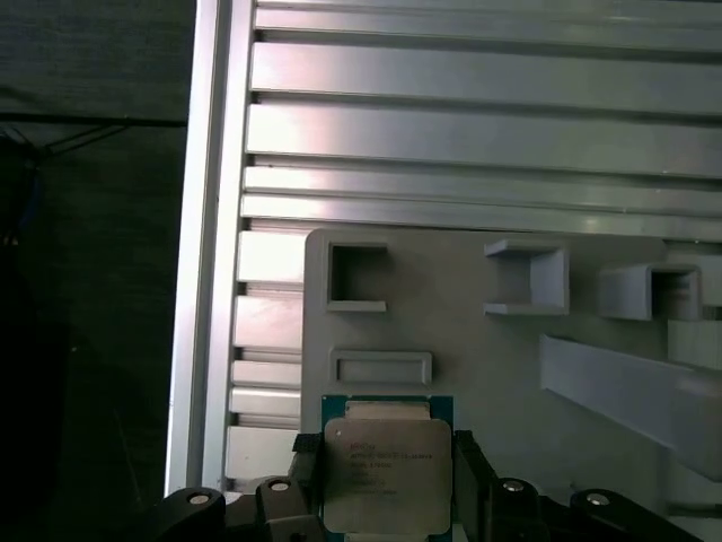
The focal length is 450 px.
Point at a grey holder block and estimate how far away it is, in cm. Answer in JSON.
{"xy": [645, 290], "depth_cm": 22.7}
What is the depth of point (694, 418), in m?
0.133
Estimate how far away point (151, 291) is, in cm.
112.4
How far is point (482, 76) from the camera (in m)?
0.278
